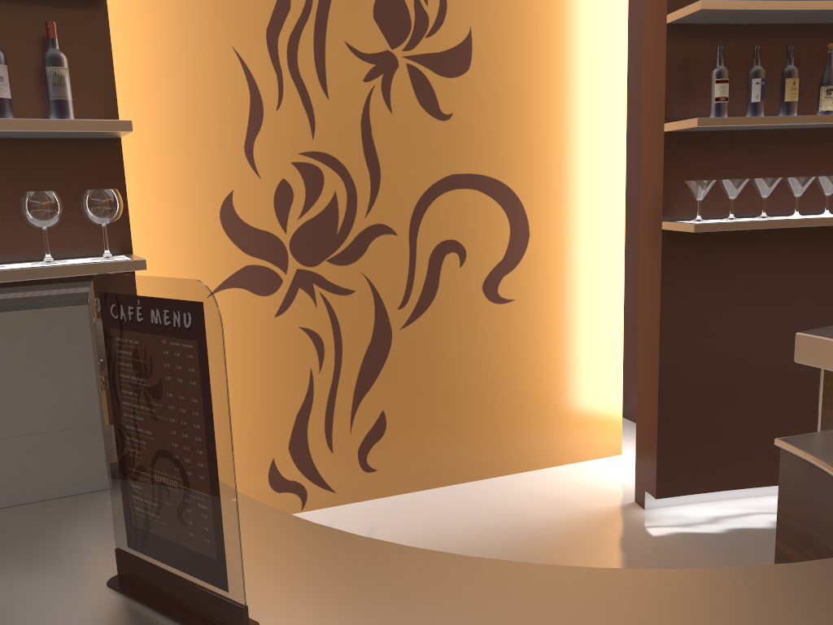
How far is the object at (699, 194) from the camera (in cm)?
308.3
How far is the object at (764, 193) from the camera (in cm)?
313.6
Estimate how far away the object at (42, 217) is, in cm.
221.9
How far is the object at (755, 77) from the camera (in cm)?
303.1
